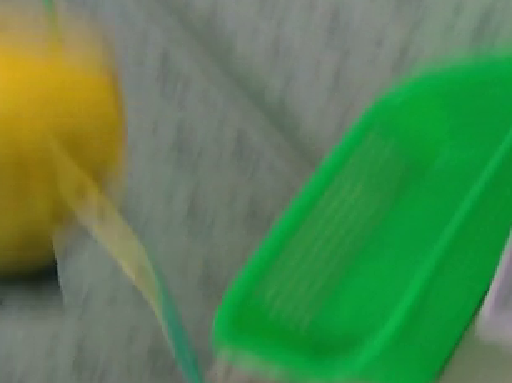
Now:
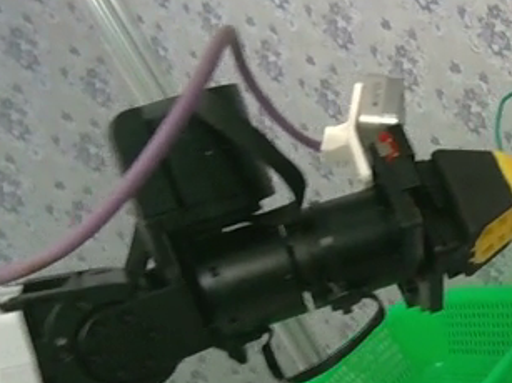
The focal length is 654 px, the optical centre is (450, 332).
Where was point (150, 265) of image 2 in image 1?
moved
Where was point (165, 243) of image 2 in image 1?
moved
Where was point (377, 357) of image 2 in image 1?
[373, 163]
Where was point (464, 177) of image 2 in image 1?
out of view
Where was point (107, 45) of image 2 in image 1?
out of view
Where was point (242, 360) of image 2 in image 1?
moved
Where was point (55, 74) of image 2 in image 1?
out of view
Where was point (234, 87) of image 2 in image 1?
moved
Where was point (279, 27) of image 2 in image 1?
out of view
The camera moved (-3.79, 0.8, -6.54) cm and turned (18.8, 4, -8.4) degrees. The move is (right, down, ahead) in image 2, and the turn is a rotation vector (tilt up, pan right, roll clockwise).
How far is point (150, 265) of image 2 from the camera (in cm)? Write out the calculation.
Same point in image 1: it moved, so can't triangulate
Estimated depth: about 31.9 cm
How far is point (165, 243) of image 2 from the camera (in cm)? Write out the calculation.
Same point in image 1: it moved, so can't triangulate
Estimated depth: about 30.8 cm
